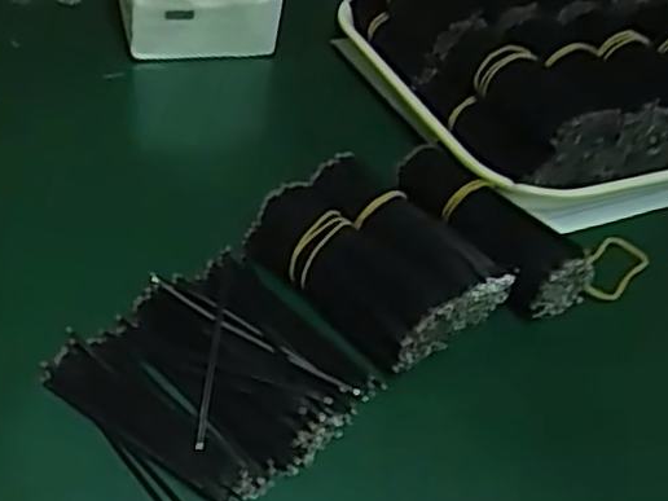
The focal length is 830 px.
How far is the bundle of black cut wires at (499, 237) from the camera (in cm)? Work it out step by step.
Edge pixels: (398, 169), (583, 300)
Physical span ≈ 11.0 cm
Span in pixels = sqrt((583 - 398)^2 + (300 - 169)^2) = 227 px
Depth = focal length * physical span / span in pixels = 830 * 11.0 / 227 = 40.2 cm
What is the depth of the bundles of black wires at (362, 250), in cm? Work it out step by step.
Edge pixels: (273, 191), (462, 330)
Physical span ≈ 10.8 cm
Span in pixels = sqrt((462 - 273)^2 + (330 - 191)^2) = 235 px
Depth = focal length * physical span / span in pixels = 830 * 10.8 / 235 = 38.1 cm
